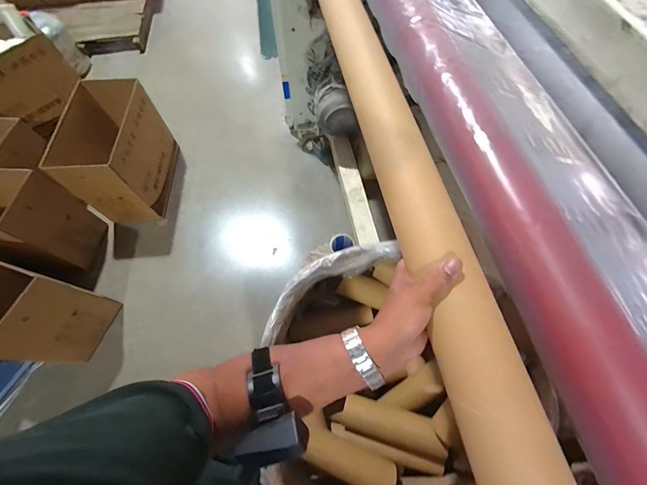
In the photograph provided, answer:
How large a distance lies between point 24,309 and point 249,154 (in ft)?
5.033

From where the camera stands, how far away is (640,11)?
41.2 cm

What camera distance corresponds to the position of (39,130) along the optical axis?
2.006 m

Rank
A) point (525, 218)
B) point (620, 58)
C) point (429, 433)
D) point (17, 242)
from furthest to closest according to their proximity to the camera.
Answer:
point (17, 242)
point (429, 433)
point (620, 58)
point (525, 218)

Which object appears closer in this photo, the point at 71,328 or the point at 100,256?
the point at 71,328

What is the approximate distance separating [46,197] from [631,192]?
81.03 inches

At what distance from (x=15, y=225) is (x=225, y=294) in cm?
94.4

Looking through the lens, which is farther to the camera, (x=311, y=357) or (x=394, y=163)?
(x=394, y=163)

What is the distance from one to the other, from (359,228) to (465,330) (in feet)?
3.478

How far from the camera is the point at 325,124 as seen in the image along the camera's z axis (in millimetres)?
1411

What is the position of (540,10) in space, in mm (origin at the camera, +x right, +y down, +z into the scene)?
(423, -451, 551)

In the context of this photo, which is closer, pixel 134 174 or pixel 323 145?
pixel 134 174

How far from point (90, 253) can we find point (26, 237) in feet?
0.852

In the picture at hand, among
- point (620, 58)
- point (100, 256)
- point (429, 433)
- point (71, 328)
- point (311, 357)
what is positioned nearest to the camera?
point (311, 357)

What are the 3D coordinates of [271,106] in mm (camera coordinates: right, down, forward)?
(-406, -1067, 2225)

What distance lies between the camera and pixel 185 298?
1418 millimetres

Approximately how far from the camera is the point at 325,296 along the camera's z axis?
846 mm

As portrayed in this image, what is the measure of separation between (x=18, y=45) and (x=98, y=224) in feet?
4.214

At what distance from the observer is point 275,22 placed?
1.273 m

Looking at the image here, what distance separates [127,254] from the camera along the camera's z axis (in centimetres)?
157.0

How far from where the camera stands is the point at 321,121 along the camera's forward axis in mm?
1394

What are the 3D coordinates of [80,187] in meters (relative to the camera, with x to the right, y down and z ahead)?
(-1.172, -0.263, 1.366)

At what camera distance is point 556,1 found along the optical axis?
51.7cm
